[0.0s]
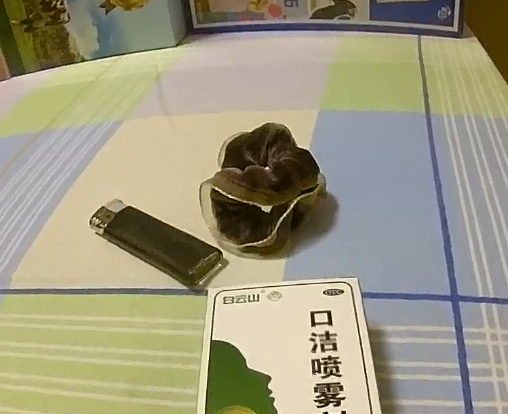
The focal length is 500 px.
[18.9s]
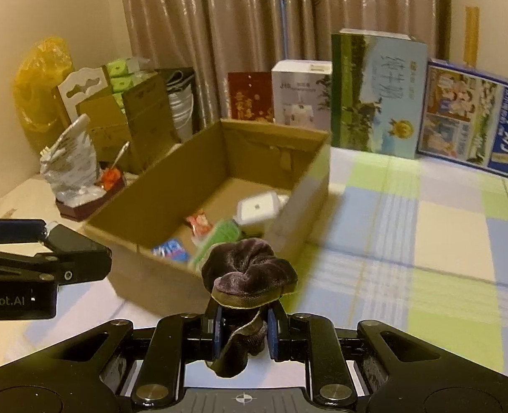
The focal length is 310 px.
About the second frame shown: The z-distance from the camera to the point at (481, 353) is 0.282 meters.
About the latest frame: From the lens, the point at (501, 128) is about 0.526 meters away.
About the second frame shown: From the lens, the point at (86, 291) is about 0.418 meters away.
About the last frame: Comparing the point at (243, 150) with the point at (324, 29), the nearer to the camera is the point at (243, 150).
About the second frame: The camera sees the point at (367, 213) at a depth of 0.518 meters.
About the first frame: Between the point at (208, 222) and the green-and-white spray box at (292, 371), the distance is 0.136 meters.
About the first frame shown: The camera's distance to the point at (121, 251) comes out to 0.256 meters.
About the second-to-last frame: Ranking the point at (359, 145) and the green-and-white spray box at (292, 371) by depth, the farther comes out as the point at (359, 145).
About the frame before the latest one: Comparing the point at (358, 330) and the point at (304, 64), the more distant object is the point at (304, 64).
